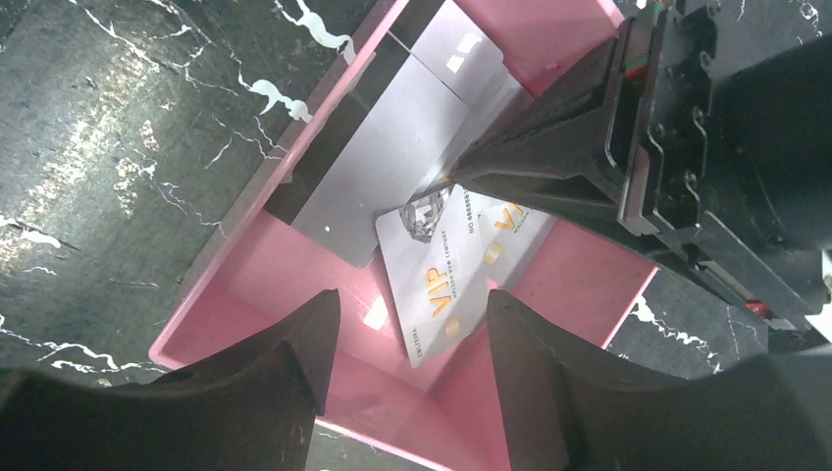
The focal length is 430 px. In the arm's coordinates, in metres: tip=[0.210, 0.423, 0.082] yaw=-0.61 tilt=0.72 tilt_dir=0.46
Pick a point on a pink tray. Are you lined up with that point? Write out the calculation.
Pink tray: at (423, 411)
Spot straight below the gripper: (360, 258)
Error right in the picture ~ 0.024 m
Error up in the picture ~ -0.077 m
Picture right, in the arm's axes = (cos(yaw), sin(yaw)) = (cos(-0.61), sin(-0.61)) = (0.820, -0.573)
Picture up, in the arm's axes = (-sin(yaw), cos(yaw)) = (0.573, 0.820)
Move = error right * picture right + error up * picture up = 0.024 * (0.820, -0.573) + (-0.077) * (0.573, 0.820) = (-0.024, -0.077) m
Goal = tip + move = (0.210, 0.423) + (-0.024, -0.077) = (0.186, 0.346) m
Length of the move = sqrt((-0.024)**2 + (-0.077)**2) = 0.081 m
Lined up (within 0.02 m)? 0.081 >= 0.02, so no
